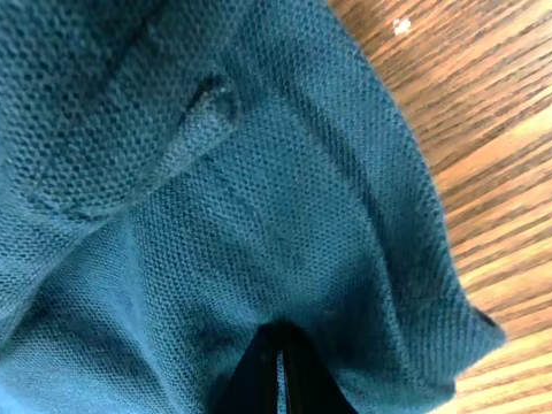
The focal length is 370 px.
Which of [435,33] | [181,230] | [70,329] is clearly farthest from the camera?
[70,329]

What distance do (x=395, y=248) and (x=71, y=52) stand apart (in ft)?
0.23

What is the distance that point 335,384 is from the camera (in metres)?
0.06

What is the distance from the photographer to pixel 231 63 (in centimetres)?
6.6

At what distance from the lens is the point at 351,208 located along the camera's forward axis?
0.251 ft

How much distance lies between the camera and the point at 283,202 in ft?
0.25

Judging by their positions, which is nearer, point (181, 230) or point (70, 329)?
point (181, 230)

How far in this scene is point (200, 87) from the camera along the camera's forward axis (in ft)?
0.22

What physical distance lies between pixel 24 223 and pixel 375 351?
0.08 metres

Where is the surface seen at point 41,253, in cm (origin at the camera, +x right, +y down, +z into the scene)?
(-4.8, 1.0, 7.7)

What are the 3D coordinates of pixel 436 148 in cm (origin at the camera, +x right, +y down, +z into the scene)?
(3.1, -1.1, 7.0)

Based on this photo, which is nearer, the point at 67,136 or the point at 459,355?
the point at 67,136

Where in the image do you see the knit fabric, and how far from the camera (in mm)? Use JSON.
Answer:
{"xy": [211, 173], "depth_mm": 75}

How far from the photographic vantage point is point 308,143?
72 millimetres

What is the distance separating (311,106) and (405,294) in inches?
1.82

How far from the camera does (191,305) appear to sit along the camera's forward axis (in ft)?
0.29

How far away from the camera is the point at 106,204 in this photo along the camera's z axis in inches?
2.74
